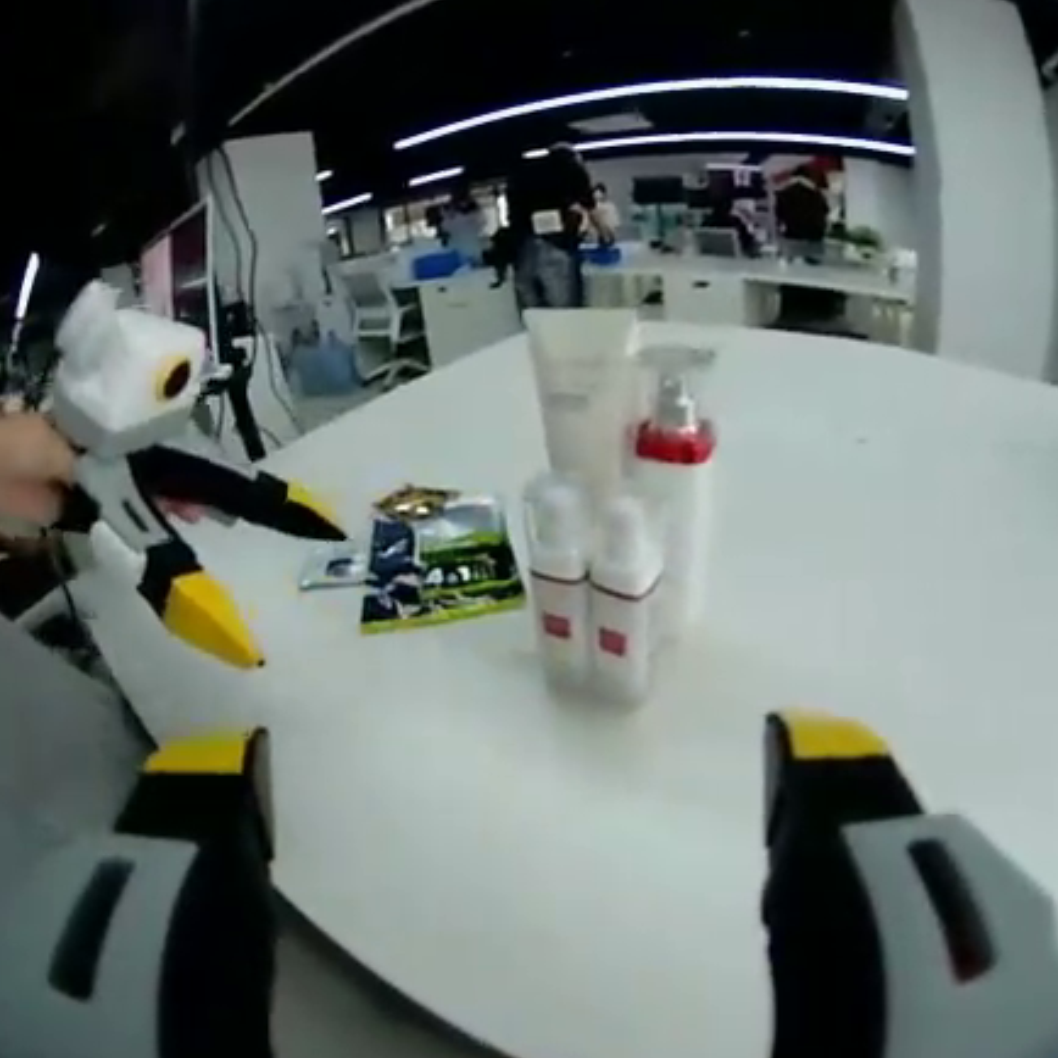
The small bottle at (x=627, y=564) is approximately three centimetres in width.
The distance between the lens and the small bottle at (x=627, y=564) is twenty-one centimetres.
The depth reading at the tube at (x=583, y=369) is twenty-four centimetres.
